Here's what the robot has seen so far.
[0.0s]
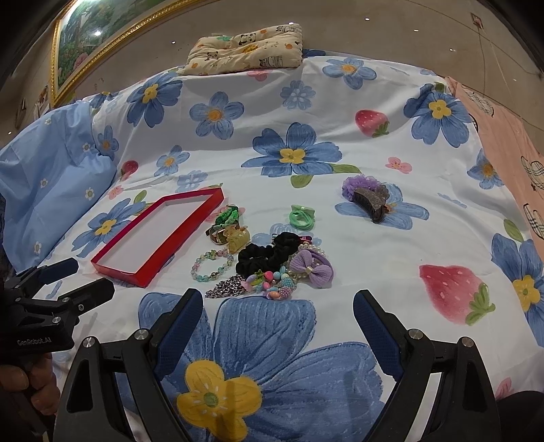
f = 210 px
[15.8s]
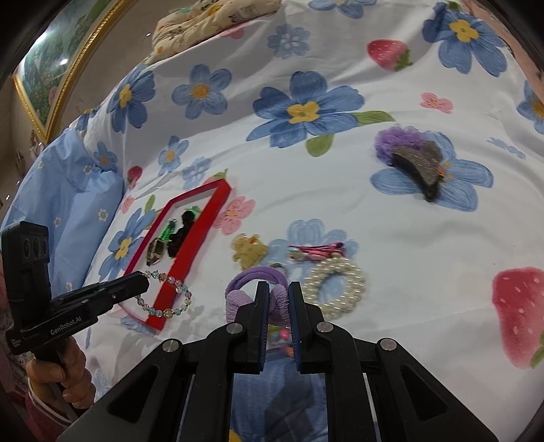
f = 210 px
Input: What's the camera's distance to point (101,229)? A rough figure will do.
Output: 60cm
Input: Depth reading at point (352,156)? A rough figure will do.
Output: 29cm
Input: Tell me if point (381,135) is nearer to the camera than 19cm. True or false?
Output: false
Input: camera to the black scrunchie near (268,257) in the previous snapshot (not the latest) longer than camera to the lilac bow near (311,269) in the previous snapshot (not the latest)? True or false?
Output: true
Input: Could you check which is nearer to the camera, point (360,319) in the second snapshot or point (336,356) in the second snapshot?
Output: point (336,356) in the second snapshot
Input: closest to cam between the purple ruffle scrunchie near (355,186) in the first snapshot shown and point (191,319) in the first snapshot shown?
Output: point (191,319) in the first snapshot shown
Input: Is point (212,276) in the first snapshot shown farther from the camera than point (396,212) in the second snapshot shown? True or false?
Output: true
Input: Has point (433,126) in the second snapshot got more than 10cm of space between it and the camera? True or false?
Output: true
